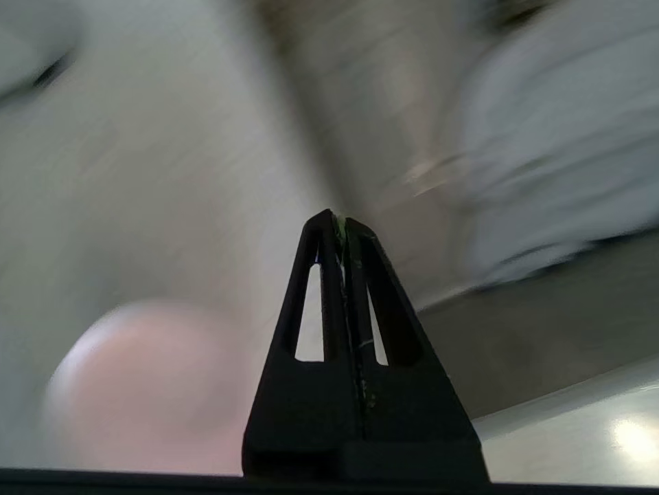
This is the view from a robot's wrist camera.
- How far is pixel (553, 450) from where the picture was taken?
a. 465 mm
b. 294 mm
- b.
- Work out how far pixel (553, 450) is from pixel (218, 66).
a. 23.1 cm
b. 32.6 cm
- b.
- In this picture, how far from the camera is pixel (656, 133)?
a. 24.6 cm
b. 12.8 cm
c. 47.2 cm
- c.
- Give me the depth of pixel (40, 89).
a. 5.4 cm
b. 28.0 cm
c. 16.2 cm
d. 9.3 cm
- b.
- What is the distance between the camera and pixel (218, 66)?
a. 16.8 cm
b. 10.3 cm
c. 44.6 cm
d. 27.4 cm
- d.
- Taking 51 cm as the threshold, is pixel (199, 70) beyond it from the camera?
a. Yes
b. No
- b.
